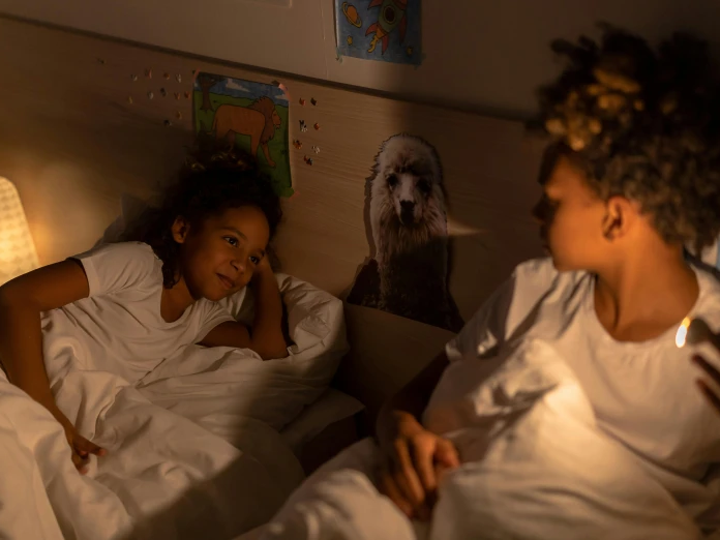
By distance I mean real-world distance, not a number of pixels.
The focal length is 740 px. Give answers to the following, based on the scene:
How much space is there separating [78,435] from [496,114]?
0.83 m

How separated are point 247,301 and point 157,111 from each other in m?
0.43

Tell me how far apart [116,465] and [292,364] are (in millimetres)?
352

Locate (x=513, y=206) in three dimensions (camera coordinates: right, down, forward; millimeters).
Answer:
(220, -91, 1057)

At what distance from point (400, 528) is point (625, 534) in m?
0.23

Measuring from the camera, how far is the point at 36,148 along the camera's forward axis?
1902 millimetres

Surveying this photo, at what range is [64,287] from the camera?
4.25ft

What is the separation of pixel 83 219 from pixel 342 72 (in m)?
0.96

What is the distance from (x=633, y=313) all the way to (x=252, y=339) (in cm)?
75

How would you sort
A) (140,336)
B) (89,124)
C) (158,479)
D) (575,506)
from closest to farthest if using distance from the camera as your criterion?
(575,506) < (158,479) < (140,336) < (89,124)

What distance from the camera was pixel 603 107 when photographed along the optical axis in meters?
0.74

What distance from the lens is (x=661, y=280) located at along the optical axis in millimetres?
826

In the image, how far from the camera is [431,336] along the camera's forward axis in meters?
1.26

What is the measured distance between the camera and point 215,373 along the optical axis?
1.33 metres

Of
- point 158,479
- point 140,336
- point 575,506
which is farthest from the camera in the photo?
point 140,336

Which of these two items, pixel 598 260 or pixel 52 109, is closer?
pixel 598 260

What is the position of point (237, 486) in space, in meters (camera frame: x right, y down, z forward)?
(-0.19, 0.33, 1.13)

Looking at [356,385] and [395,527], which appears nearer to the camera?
[395,527]

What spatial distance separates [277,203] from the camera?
1.40m

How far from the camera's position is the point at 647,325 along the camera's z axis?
849 mm

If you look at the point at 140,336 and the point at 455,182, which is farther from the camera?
the point at 140,336

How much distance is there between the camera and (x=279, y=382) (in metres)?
1.35

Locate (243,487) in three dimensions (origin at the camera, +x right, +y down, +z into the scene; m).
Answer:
(-0.18, 0.33, 1.13)
